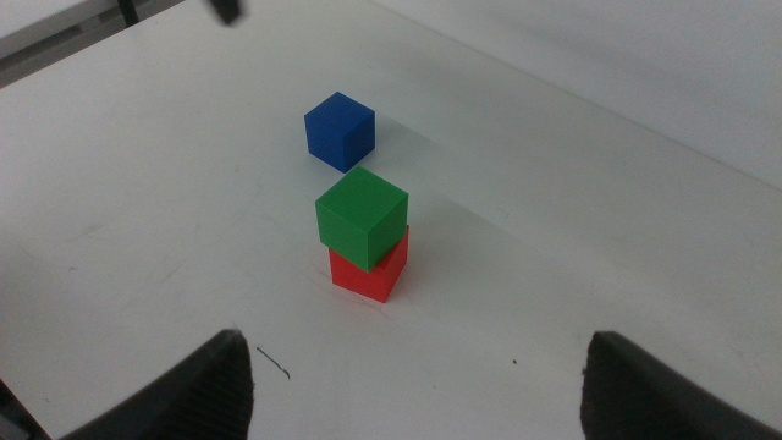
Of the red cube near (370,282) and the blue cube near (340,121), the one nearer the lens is the red cube.
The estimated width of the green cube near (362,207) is 2.8 inches.
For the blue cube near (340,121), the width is 3.0 inches.
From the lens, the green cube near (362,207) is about 16.3 inches away.
